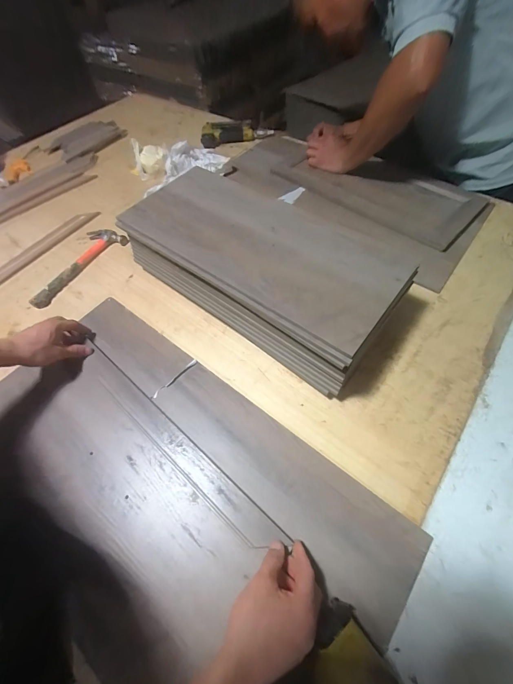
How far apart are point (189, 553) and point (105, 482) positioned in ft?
0.551

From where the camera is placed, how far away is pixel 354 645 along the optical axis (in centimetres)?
31.2

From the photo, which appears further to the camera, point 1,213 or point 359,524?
point 1,213

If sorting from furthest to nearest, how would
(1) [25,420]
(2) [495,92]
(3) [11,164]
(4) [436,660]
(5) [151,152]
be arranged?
1. (3) [11,164]
2. (5) [151,152]
3. (2) [495,92]
4. (1) [25,420]
5. (4) [436,660]

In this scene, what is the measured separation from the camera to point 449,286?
2.069 ft

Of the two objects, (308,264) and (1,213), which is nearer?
(308,264)

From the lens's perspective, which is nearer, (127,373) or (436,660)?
(436,660)

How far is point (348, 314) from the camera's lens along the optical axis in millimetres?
437

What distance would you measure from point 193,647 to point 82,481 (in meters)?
0.265

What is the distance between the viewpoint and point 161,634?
1.159ft

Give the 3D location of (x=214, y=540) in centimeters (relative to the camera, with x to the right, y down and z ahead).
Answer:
(-5.8, 27.2, 40.0)

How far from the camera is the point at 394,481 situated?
17.26 inches

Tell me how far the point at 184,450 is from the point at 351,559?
274mm

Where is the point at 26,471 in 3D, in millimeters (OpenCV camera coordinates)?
(-369, 208, 468)

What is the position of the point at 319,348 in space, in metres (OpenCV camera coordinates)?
(0.092, 0.009, 0.429)

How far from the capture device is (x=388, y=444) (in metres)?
0.468

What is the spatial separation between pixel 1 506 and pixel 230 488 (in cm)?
35.5

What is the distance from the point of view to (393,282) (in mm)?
459

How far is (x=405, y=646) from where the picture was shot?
0.344 m

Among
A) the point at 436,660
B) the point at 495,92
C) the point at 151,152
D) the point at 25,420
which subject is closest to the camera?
the point at 436,660

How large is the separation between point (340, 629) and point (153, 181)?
1.083 m

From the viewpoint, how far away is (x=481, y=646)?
0.338 metres

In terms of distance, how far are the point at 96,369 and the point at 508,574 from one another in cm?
68.7
